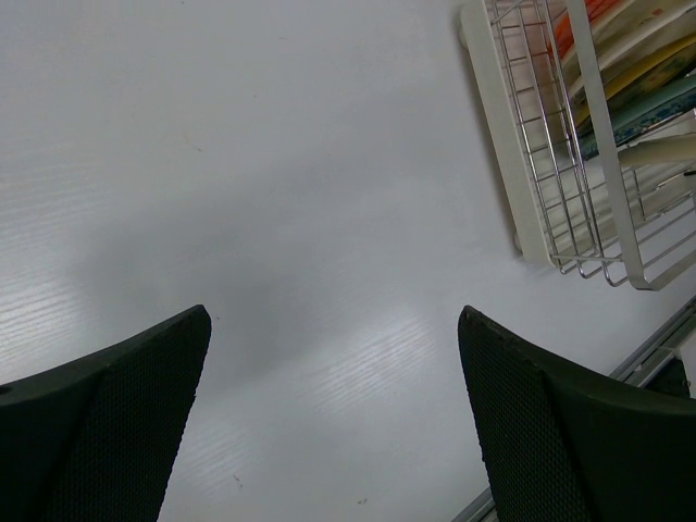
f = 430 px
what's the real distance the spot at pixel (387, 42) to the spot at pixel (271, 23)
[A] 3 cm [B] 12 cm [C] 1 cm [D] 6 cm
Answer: B
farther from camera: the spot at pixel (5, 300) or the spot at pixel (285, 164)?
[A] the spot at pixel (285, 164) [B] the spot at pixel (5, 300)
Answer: A
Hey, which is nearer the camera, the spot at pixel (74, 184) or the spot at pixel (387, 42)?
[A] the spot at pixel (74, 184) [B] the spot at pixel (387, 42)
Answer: A
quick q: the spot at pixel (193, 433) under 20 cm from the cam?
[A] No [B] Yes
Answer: A
